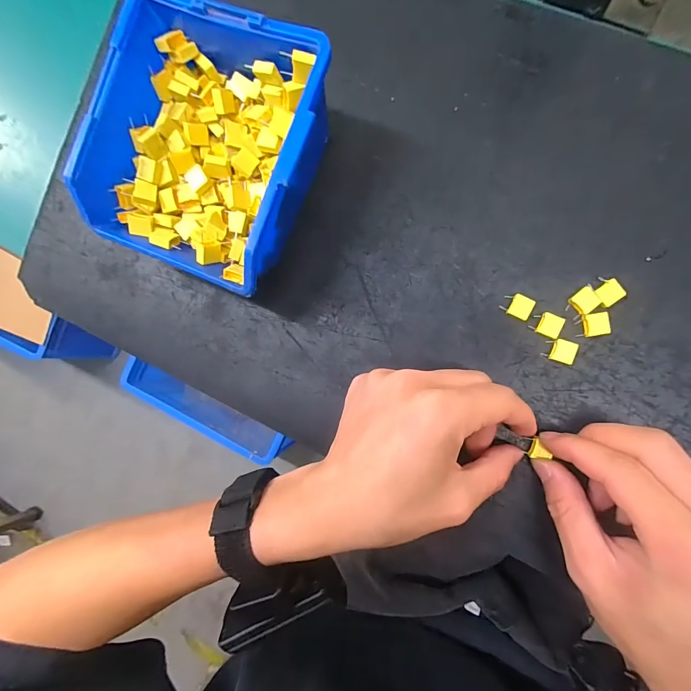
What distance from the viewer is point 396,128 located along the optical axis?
248 mm

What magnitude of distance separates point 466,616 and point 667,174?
40.7 cm

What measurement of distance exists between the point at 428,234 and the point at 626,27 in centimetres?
16.5

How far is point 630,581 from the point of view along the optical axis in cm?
16.0

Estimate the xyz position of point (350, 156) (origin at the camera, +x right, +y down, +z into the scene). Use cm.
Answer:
(0.5, -12.6, 25.5)

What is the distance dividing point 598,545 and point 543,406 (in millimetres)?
78

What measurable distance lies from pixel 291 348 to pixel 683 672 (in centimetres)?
26.3

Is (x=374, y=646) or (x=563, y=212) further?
(x=374, y=646)

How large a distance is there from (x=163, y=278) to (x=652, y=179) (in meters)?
0.32

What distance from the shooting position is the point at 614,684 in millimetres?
208

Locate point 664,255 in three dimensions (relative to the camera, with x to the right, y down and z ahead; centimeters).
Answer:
(19.1, -5.3, 21.1)

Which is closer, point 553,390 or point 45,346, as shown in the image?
point 553,390

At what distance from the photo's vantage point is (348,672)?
0.860ft

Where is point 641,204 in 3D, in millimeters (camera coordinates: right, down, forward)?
(179, -84, 216)

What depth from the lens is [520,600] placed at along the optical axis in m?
0.34

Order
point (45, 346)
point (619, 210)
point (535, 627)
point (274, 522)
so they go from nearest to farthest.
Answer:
1. point (274, 522)
2. point (619, 210)
3. point (535, 627)
4. point (45, 346)

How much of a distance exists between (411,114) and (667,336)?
8.24 inches

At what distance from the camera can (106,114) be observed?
22.1 centimetres

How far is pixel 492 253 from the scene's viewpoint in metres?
0.23

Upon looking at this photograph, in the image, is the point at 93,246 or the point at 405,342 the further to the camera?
the point at 93,246

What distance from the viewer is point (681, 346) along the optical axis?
0.20 metres

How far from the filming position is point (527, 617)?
335 mm

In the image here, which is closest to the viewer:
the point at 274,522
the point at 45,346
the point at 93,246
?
the point at 274,522
